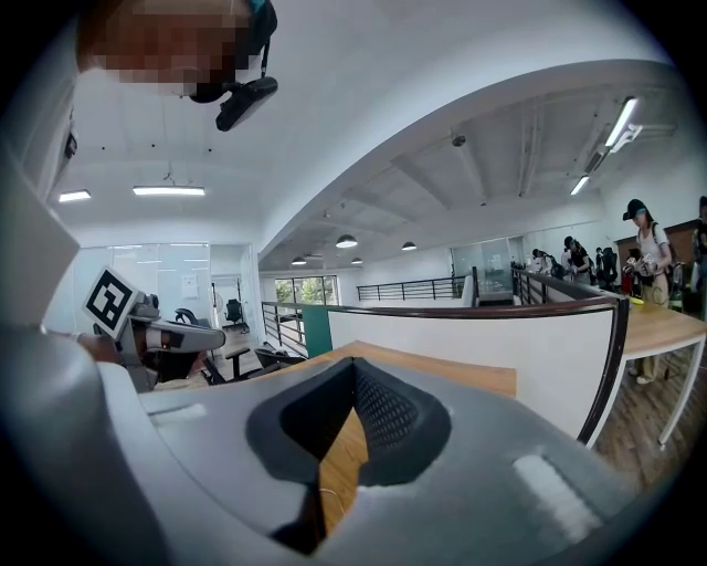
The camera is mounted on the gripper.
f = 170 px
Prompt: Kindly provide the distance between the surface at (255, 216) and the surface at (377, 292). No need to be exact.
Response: 4.9 metres

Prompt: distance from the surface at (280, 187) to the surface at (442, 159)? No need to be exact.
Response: 3.2 metres

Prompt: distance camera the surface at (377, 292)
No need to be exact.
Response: 6.6 metres

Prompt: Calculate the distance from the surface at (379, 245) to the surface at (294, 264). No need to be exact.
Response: 3.3 metres

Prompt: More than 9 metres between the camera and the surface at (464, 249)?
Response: nope

